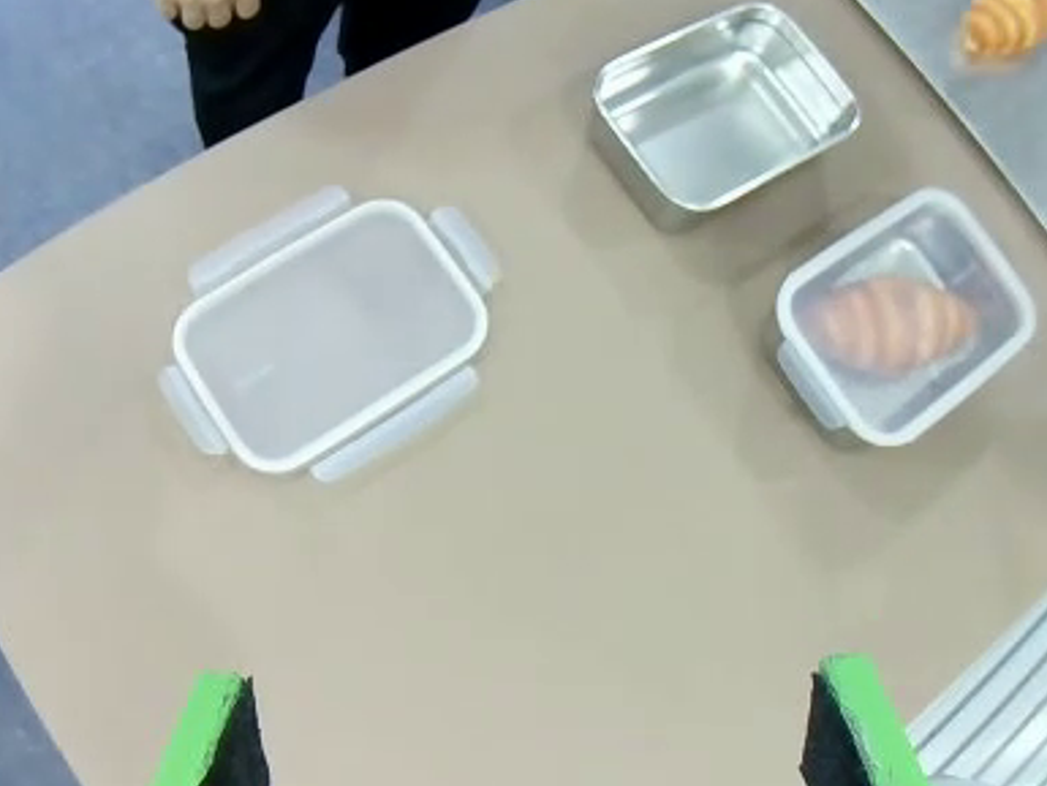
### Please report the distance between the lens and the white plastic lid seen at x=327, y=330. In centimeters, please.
62 centimeters, roughly.

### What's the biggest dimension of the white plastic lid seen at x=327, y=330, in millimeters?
I'd guess 186 millimeters.

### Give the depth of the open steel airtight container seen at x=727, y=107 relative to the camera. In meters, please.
0.72 meters or so.

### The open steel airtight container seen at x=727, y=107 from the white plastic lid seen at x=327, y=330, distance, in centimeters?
I'd say 35 centimeters.

